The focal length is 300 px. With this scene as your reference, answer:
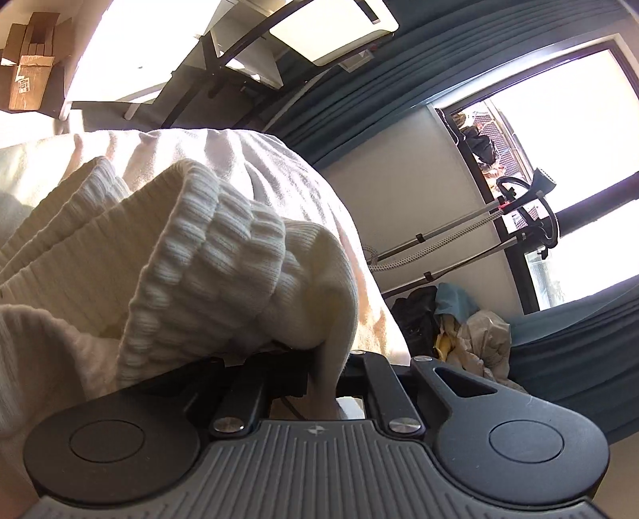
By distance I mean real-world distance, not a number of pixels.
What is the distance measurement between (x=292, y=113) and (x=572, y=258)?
1.745m

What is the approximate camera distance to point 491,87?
46.29 inches

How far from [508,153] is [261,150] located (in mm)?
1562

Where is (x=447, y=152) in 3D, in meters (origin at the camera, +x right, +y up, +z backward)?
(0.634, 0.555, -1.279)

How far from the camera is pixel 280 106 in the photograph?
145.2 cm

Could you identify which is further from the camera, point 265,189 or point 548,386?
point 548,386

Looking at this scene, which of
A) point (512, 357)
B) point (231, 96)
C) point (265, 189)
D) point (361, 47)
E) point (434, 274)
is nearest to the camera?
point (265, 189)

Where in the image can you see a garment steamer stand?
(459,231)

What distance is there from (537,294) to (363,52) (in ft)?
5.079

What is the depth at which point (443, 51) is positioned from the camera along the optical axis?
1049mm

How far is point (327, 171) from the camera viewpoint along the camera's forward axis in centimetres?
159.4

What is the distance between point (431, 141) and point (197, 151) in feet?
4.428

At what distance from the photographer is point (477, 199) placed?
4.147ft

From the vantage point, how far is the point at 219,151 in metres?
0.259

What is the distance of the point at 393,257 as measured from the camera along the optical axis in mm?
1421

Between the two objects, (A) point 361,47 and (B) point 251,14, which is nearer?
(B) point 251,14

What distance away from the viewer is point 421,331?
1029 millimetres

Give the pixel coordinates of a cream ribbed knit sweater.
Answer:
[191, 255]

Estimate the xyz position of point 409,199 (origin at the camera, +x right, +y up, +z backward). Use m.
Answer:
(0.462, 0.335, -1.415)
